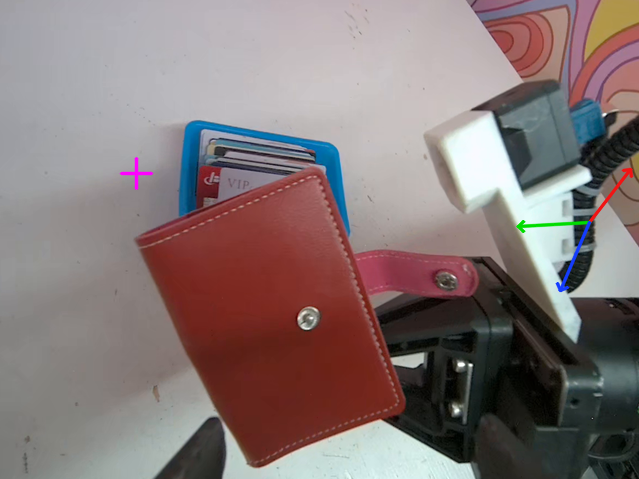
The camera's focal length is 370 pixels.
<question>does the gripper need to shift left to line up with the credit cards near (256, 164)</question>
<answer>yes</answer>
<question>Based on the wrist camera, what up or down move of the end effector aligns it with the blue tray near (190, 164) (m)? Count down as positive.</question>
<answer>-0.005</answer>
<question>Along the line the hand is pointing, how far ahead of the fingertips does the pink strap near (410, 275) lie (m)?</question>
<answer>0.078</answer>
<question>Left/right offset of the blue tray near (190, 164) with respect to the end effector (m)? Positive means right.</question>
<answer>-0.120</answer>
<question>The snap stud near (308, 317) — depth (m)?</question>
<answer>0.140</answer>
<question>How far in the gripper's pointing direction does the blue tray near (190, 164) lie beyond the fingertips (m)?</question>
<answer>0.213</answer>
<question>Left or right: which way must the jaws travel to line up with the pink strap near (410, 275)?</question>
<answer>right</answer>
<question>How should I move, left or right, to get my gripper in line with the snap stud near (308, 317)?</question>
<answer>left</answer>
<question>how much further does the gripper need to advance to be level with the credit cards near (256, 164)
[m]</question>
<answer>0.231</answer>
